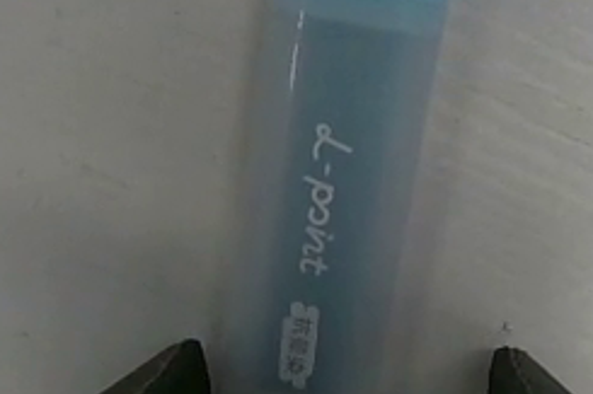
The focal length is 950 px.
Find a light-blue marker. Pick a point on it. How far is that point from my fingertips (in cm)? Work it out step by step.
Where the fingertips would meet: at (345, 373), depth ≈ 14.9 cm
Light-blue marker: at (354, 22), depth ≈ 12.4 cm
Forward = object depth - fingertip depth = 12.4 - 14.9 = -2.5 cm
Right of the fingertips ≈ 0.2 cm
Down from the fingertips ≈ -4.9 cm
Total distance = √(forward² + right² + down²) = √((-2.5)² + 0.2² + (-4.9)²) = 5.5 cm
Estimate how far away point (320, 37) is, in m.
0.125
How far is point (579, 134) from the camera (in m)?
0.139
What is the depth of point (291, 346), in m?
0.138
